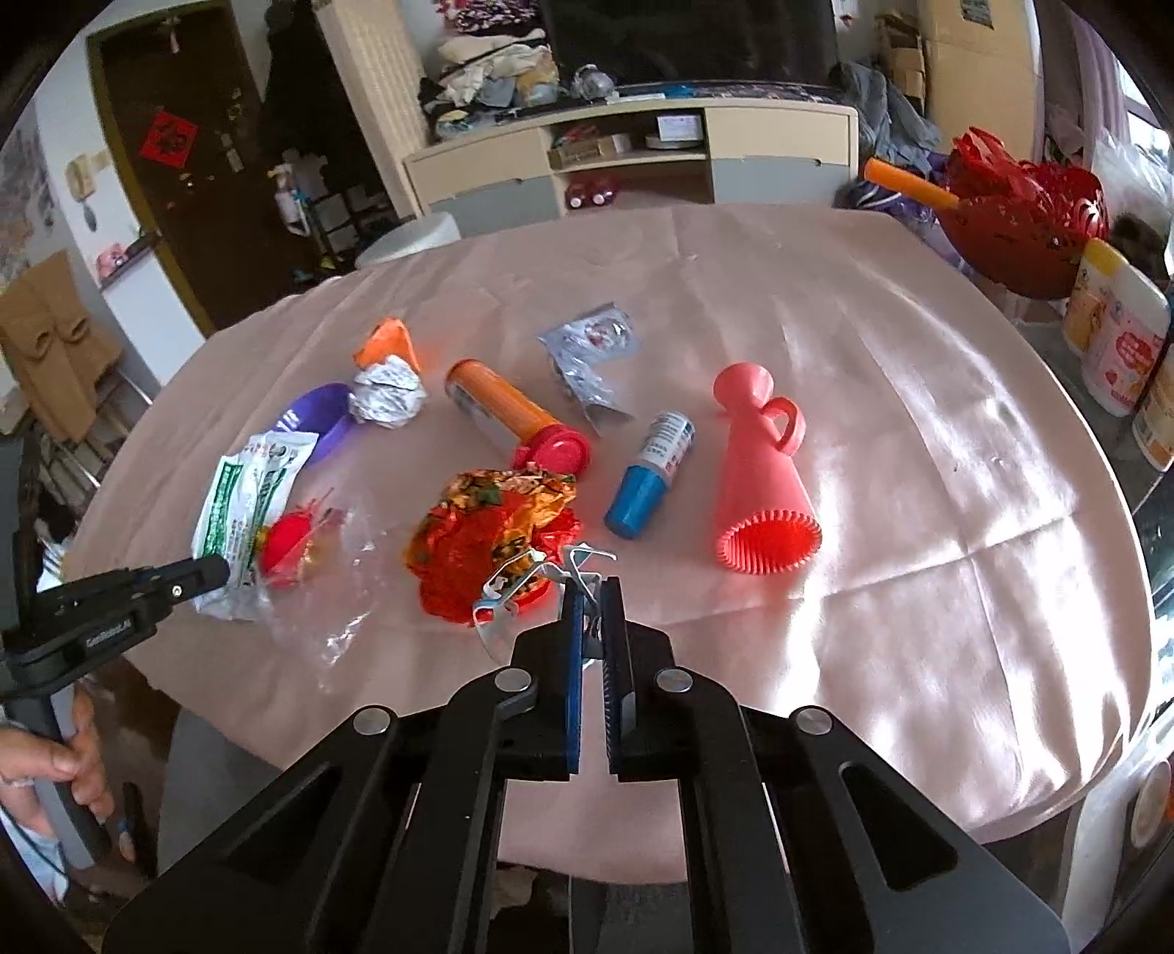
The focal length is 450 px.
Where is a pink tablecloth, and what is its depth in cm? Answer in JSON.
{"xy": [916, 514], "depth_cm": 15.0}
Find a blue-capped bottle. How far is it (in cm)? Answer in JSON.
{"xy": [650, 470], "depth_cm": 17.6}
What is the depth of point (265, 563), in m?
0.18
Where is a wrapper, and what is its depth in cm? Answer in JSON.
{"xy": [243, 505], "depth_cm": 20.3}
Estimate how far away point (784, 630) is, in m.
0.14
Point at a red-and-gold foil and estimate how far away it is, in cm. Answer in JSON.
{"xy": [491, 543], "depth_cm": 14.7}
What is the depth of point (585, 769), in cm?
12.2
